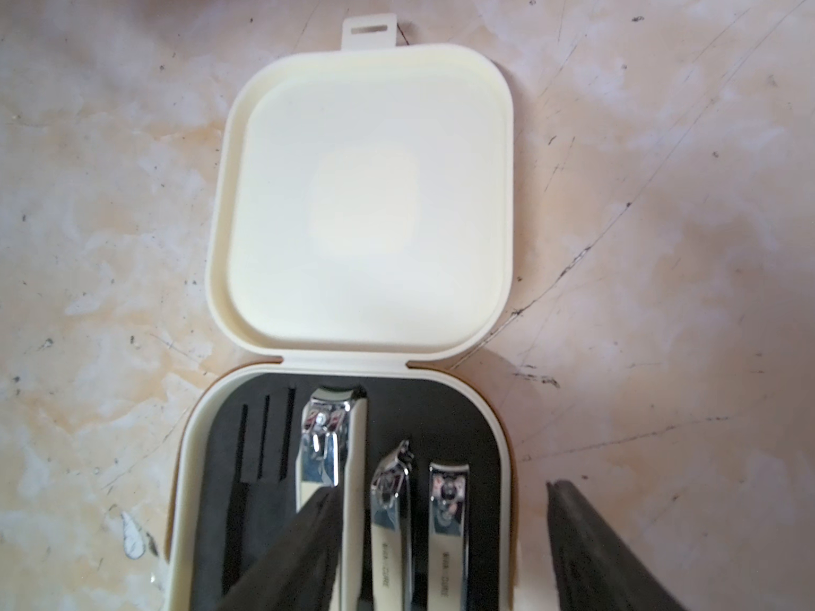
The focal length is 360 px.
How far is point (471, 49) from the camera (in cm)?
14.8
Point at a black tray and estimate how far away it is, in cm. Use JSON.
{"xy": [450, 408], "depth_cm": 11.4}
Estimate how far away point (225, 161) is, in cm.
14.0
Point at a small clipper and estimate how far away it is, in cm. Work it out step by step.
Position in the image: (448, 496)
Endpoints: (428, 549), (466, 550)
Apparent size = sqrt((466 - 428)^2 + (550 - 549)^2) = 38 px
Real size: about 1.1 cm
Distance from the camera = focal length * real size / apparent size = 360 * 1.1 / 38 = 10.4 cm
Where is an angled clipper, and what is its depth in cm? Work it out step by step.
Position in the image: (389, 496)
Endpoints: (371, 538), (410, 538)
Apparent size = 410 - 371 = 39 px
Real size: about 1.2 cm
Distance from the camera = focal length * real size / apparent size = 360 * 1.2 / 39 = 11.1 cm
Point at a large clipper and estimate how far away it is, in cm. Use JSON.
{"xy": [321, 442], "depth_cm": 10.9}
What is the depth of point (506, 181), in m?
0.136
